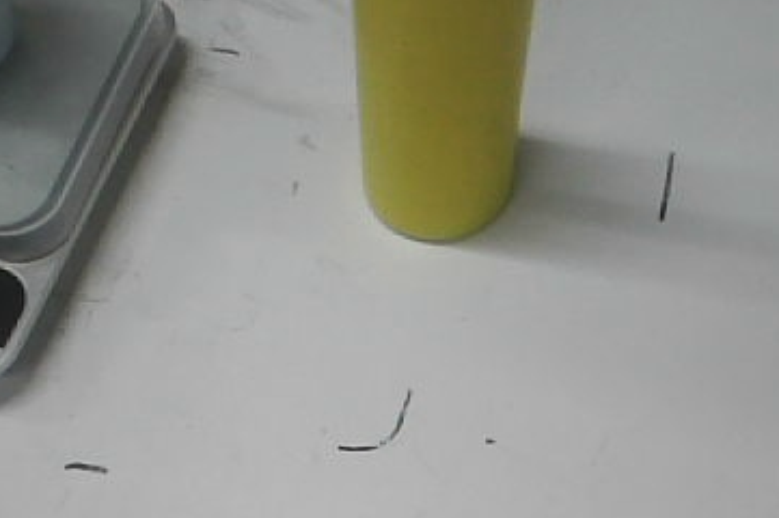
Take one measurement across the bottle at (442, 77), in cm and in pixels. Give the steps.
Physical size ≈ 5.9 cm
Opposite edges: (359, 77), (523, 77)
Apparent size = 523 − 359 = 164 px
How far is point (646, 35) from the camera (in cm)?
50.0
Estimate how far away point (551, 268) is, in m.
0.44
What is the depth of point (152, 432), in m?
0.40
